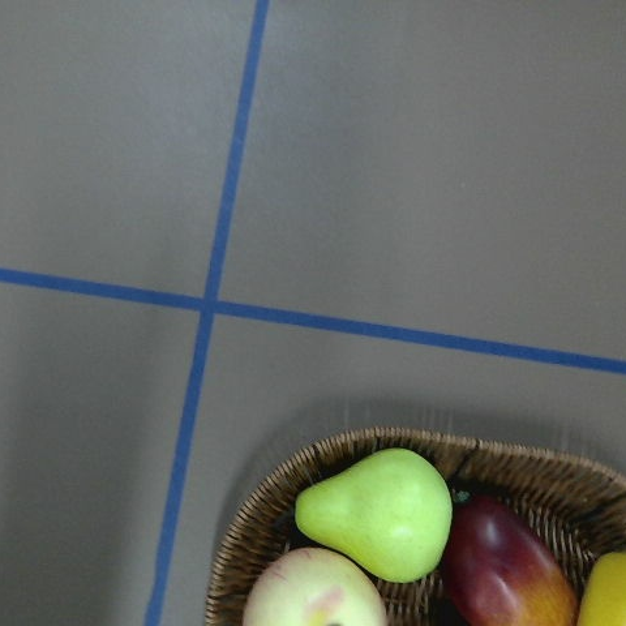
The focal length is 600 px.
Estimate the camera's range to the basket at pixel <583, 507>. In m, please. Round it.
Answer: Around 0.35 metres.
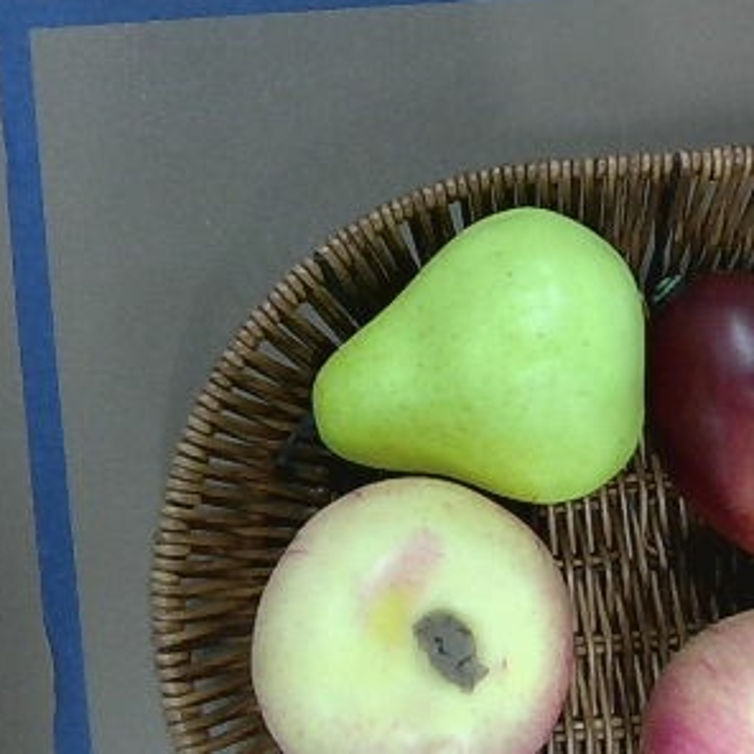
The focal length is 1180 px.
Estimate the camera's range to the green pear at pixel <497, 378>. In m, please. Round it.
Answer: Around 0.28 metres.
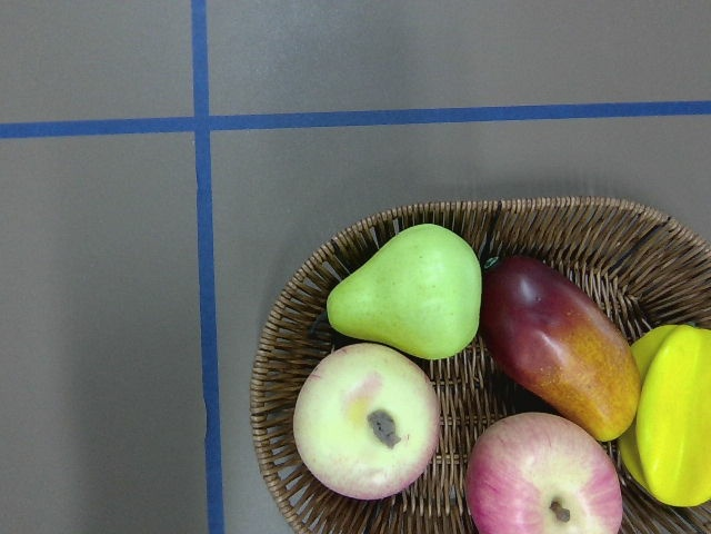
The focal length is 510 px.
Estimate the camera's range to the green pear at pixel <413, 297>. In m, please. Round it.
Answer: Around 0.27 metres.
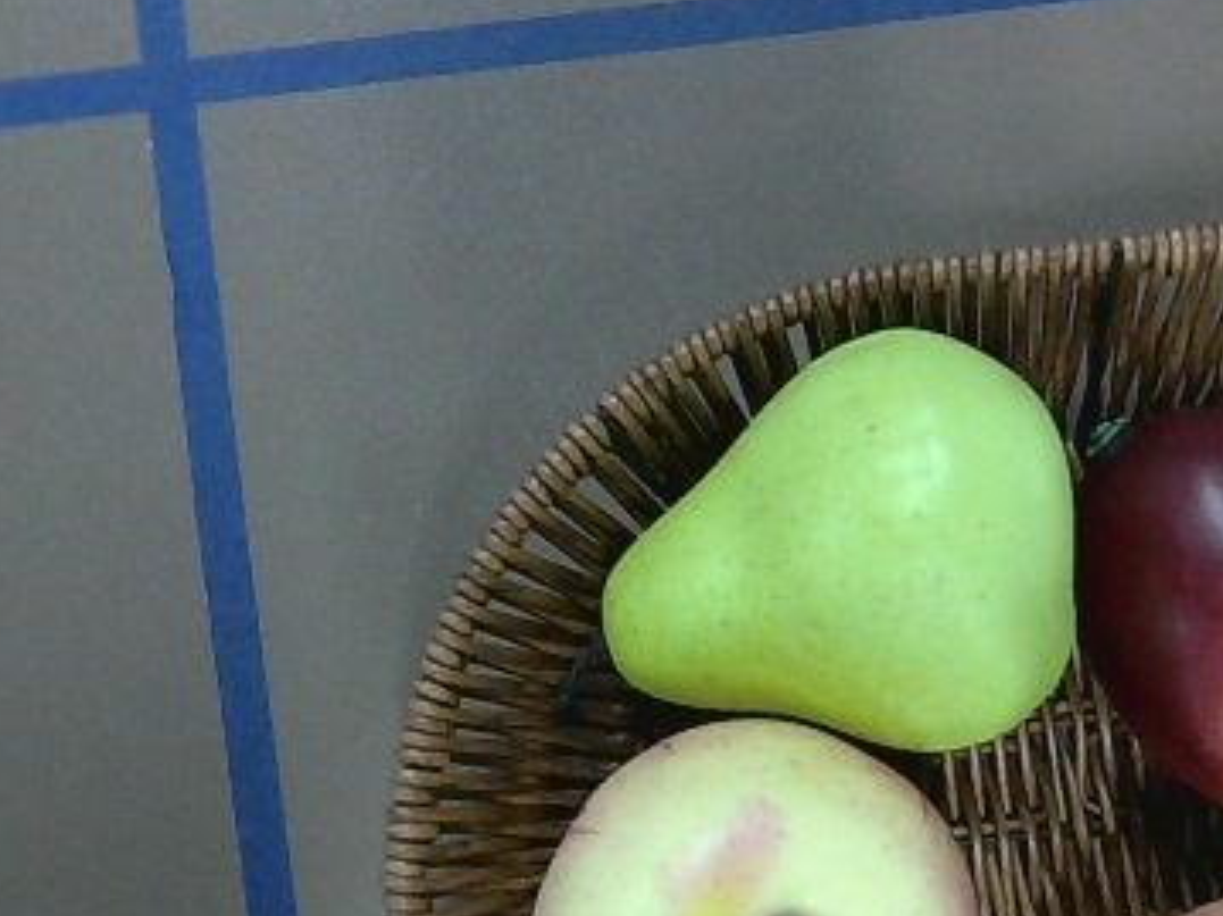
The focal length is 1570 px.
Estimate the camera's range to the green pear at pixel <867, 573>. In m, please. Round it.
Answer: Around 0.26 metres.
